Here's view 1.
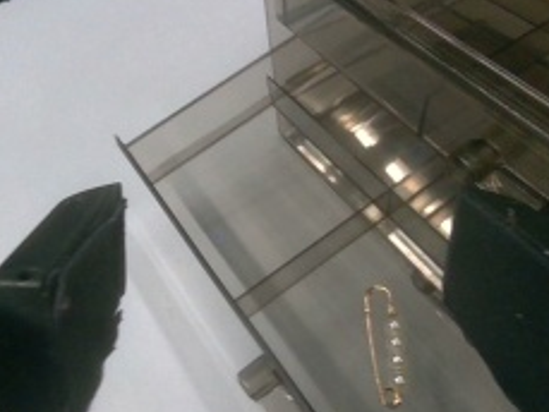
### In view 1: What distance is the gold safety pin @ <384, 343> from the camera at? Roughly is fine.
Approximately 20 cm.

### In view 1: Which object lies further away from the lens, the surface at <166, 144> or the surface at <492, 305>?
The surface at <166, 144> sits farther back.

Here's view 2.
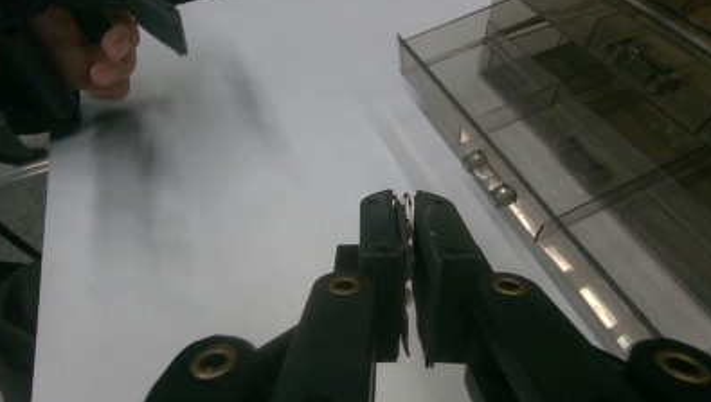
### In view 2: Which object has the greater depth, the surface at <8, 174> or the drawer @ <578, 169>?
My answer is the surface at <8, 174>.

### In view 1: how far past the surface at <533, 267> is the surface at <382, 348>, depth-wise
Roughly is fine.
Depth difference is 13 cm.

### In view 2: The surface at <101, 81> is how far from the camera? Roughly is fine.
Depth: 26 cm.

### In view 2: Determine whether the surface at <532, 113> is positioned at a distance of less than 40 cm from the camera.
Yes.

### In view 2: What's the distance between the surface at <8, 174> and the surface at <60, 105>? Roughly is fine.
roughly 123 cm

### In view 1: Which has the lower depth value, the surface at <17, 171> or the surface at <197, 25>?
I'd say the surface at <17, 171>.

